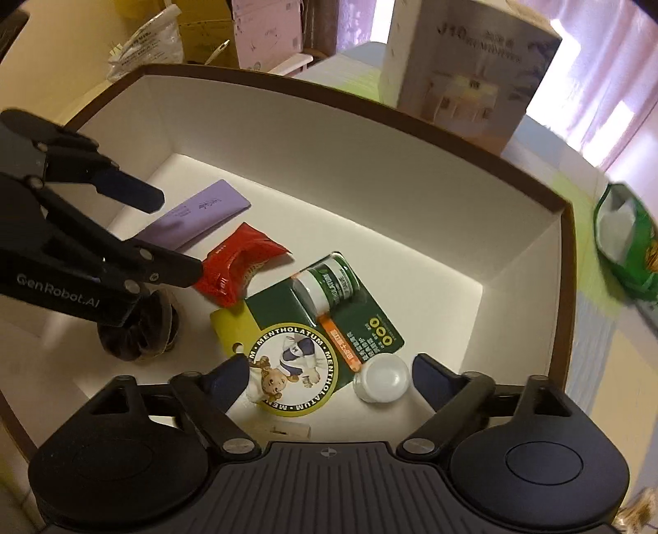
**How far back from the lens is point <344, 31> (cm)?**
111.0

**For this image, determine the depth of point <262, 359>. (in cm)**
20.1

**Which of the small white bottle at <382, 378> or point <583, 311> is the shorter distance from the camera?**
small white bottle at <382, 378>

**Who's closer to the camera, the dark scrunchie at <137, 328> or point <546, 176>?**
dark scrunchie at <137, 328>

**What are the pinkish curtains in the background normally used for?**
Covering a window

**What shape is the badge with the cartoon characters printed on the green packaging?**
Round, a circle

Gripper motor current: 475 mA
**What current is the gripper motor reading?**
The gripper motor current reads 475 mA.

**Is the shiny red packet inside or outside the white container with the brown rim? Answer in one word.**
Inside

